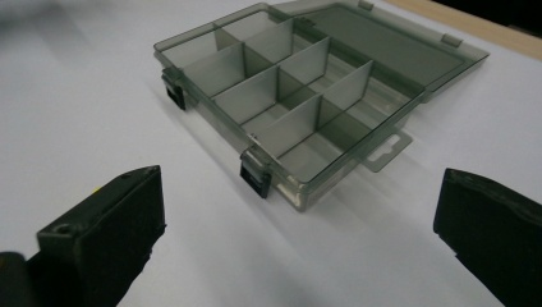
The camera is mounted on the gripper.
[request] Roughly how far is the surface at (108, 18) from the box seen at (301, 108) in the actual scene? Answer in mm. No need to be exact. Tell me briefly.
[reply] approx 341 mm
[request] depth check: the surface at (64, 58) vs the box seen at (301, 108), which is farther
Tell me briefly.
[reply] I'd go with the surface at (64, 58).
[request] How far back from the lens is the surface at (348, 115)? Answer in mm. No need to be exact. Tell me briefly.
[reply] Roughly 191 mm.
